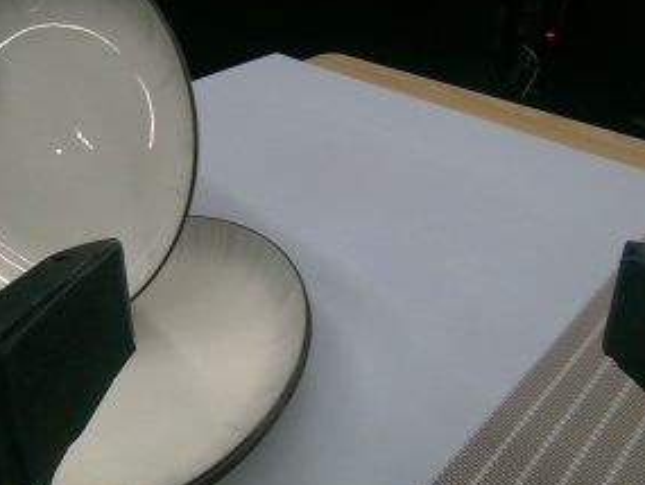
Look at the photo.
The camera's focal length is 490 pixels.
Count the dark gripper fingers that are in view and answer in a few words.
Two gripper fingers
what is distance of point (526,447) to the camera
Approximately 210 mm.
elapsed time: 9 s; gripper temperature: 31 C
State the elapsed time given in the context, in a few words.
9 s
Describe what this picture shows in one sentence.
Two pale, dark-rimmed dishes, one of them tilted up, are at the left of a white surface with a striped woven mat at the lower right, seen between two dark gripper fingers.
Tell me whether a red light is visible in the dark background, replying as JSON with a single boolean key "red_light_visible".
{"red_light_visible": true}
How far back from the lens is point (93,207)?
Around 251 mm.
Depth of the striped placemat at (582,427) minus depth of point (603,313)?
Around -51 mm, I think.
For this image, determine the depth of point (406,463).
The camera is 209 mm from point (406,463).
